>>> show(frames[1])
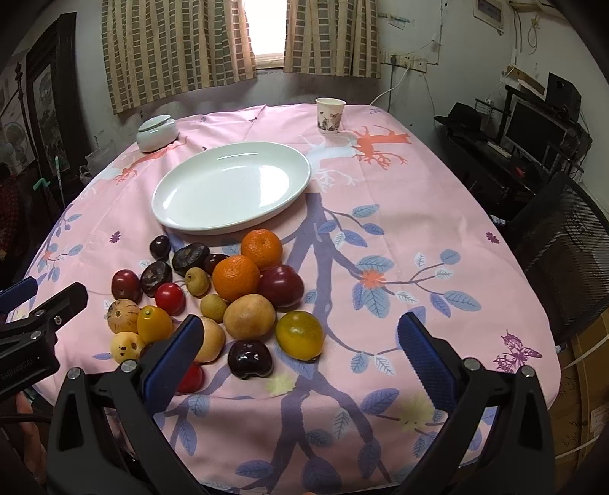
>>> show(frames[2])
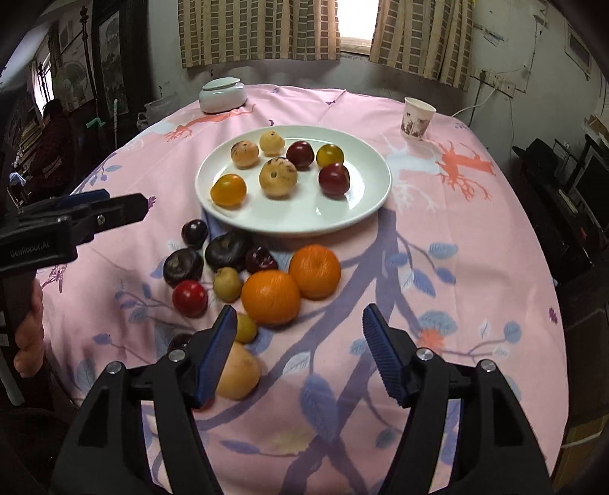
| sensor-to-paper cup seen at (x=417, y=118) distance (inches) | 15.1 |
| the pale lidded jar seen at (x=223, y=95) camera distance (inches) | 19.5 |
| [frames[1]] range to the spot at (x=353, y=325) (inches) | 8.1 |
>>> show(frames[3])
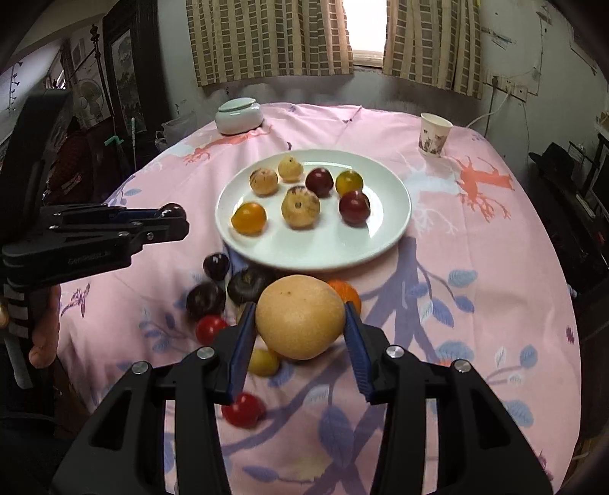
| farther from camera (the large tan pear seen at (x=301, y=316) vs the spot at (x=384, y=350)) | large tan pear seen at (x=301, y=316) |
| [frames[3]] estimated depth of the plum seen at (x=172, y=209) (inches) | 6.6 |
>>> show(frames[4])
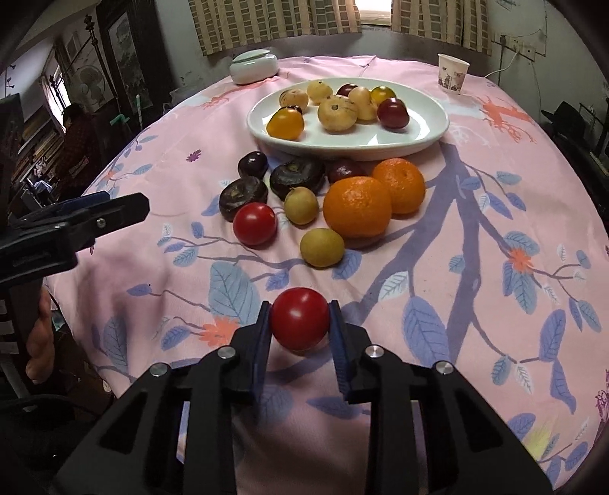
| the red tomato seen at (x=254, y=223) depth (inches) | 6.3 |
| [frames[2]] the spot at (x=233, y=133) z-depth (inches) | 16.4 |
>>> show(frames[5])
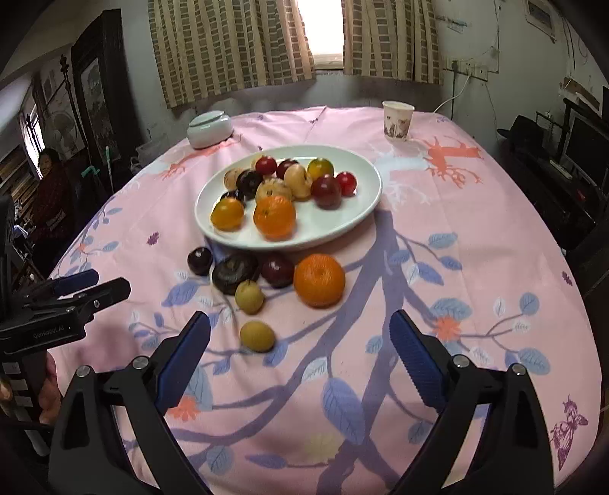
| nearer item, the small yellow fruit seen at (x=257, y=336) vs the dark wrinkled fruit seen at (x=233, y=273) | small yellow fruit |
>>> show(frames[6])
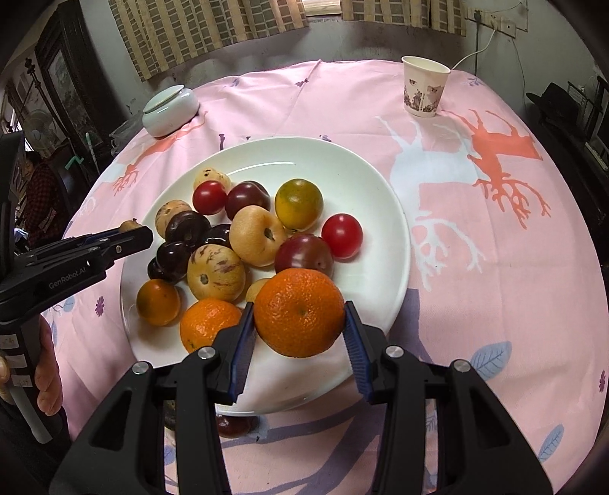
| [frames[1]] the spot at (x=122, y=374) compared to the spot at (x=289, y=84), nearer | spot at (x=122, y=374) |
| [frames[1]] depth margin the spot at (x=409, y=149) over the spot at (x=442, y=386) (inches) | 14.9 |
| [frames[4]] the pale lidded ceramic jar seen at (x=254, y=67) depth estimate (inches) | 18.5 |
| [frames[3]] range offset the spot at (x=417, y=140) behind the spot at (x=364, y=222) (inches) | 7.1 |
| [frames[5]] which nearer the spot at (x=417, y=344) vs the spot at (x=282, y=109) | spot at (x=417, y=344) |
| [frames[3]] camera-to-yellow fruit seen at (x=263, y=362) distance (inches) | 6.7 |
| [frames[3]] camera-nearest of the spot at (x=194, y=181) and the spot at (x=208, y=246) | spot at (x=208, y=246) |
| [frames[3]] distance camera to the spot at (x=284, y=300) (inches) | 4.2 |
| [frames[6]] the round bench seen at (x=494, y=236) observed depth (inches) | 6.1 |
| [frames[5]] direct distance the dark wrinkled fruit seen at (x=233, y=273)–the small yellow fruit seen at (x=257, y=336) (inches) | 2.8 |
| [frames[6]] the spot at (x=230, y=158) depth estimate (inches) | 9.5 |
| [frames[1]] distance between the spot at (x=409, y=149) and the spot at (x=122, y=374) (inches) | 21.8 |
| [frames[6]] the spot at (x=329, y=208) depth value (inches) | 8.0 |
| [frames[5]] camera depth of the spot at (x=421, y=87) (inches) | 33.3 |
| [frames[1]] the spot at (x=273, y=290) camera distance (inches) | 8.0 |
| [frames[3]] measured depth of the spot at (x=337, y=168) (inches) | 14.3 |
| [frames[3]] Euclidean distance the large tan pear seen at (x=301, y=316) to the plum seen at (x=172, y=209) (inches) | 5.5 |
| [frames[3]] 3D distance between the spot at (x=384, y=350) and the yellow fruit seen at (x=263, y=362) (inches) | 4.9 |
